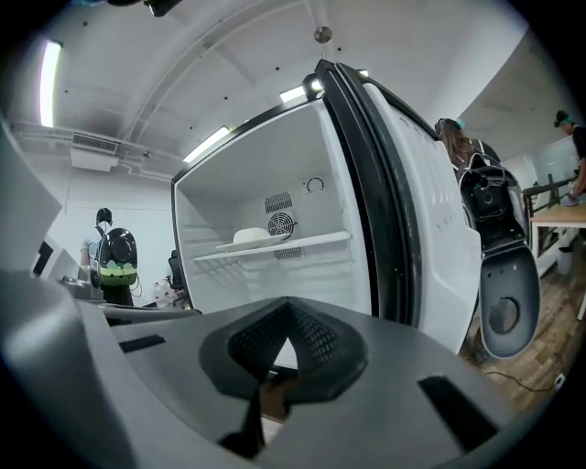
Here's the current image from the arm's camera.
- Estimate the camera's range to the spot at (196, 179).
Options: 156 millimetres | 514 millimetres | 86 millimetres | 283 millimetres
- 283 millimetres
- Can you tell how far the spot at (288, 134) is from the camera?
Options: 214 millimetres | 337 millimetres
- 214 millimetres
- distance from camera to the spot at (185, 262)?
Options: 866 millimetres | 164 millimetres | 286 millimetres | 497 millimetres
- 286 millimetres
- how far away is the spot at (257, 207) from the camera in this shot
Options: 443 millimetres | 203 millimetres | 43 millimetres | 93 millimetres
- 443 millimetres
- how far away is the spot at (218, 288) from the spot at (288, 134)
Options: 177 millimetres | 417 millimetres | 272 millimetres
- 417 millimetres
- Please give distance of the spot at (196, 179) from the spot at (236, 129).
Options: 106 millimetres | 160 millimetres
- 160 millimetres
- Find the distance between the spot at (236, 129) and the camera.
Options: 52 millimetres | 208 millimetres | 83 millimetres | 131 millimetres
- 208 millimetres
